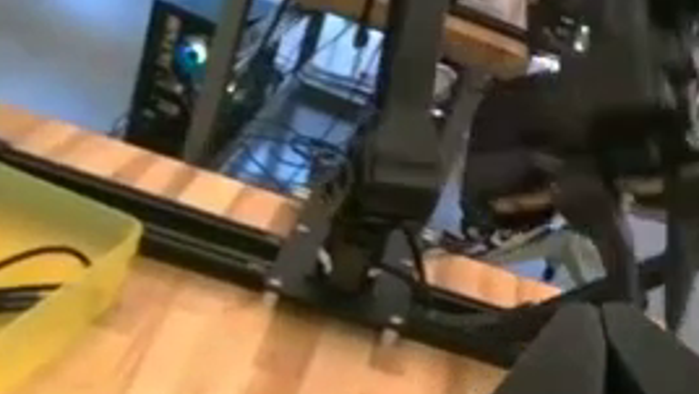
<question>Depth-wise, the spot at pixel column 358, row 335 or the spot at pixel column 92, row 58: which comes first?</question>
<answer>the spot at pixel column 358, row 335</answer>
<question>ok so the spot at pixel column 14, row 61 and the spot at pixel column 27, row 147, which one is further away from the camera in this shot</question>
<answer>the spot at pixel column 14, row 61</answer>
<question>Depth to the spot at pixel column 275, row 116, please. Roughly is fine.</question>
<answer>300cm</answer>
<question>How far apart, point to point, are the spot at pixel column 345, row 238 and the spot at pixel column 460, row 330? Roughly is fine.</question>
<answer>13cm</answer>
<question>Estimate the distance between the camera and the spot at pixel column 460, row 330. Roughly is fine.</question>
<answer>77cm</answer>
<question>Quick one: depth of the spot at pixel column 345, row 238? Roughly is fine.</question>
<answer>76cm</answer>
